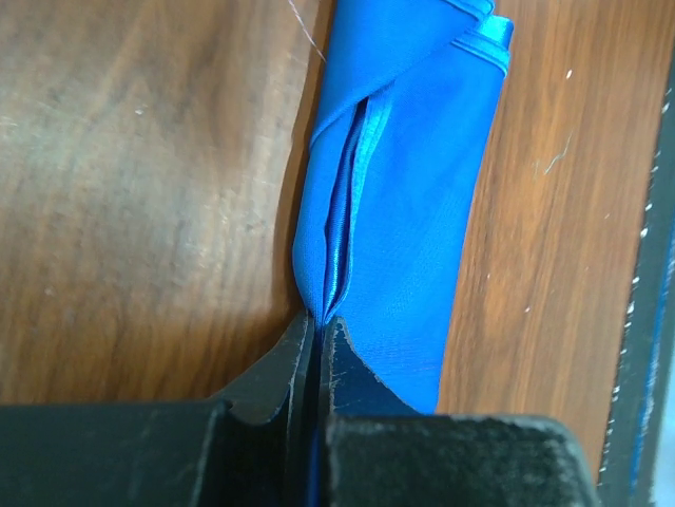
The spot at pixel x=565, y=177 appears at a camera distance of 0.265 m.
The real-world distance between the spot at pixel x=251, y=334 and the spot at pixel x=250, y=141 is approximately 0.065 m.
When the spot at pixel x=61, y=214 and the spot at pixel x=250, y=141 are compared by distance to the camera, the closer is the spot at pixel x=61, y=214.
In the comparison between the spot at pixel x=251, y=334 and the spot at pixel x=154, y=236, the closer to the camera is the spot at pixel x=154, y=236.
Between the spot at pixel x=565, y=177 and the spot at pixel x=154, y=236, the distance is 0.251 m.
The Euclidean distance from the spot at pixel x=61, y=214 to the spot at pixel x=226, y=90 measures 0.061 m.
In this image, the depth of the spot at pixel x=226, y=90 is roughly 0.131 m.
